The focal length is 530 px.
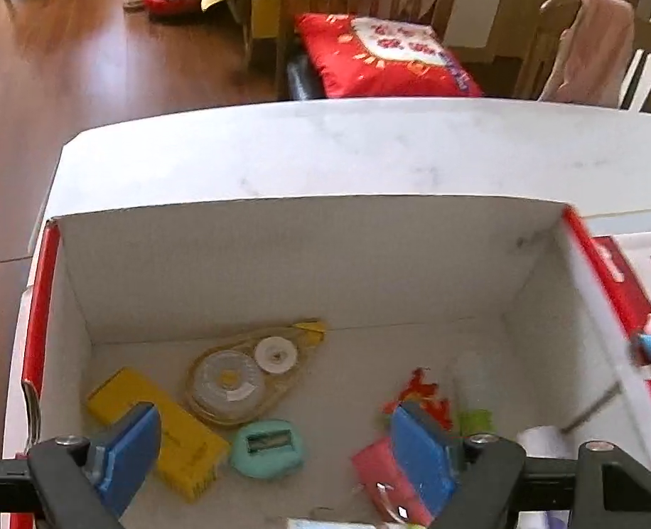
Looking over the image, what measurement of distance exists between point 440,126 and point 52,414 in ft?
1.428

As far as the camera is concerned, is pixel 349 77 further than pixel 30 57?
No

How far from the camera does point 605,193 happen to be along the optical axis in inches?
19.18

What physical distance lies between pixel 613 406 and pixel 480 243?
0.382 ft

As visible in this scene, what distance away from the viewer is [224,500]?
0.819 feet

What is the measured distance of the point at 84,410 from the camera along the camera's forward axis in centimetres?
24.1

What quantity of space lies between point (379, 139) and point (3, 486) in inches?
17.25

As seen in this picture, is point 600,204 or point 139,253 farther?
point 600,204

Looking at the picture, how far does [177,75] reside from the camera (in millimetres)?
1866

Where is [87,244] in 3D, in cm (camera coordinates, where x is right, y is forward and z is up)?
(-11.3, 23.7, 1.0)

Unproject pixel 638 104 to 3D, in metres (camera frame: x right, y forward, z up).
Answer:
(0.772, 1.102, 0.394)

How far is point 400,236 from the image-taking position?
279mm

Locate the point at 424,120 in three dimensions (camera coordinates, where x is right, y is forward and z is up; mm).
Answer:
(99, 507, 141)

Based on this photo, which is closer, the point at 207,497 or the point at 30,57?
the point at 207,497

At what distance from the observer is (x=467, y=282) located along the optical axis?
31.8cm

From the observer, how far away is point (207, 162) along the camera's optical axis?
1.383ft

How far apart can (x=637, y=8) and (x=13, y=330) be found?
3.175 meters

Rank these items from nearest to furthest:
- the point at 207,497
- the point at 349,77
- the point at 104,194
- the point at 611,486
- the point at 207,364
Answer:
the point at 611,486 → the point at 207,497 → the point at 207,364 → the point at 104,194 → the point at 349,77

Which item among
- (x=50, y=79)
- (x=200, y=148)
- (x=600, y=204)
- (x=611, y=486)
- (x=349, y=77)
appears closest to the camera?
(x=611, y=486)

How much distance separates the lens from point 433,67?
3.290ft

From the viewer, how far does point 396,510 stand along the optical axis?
242 millimetres

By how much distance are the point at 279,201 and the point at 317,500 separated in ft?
0.501

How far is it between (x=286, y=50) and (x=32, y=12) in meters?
1.855
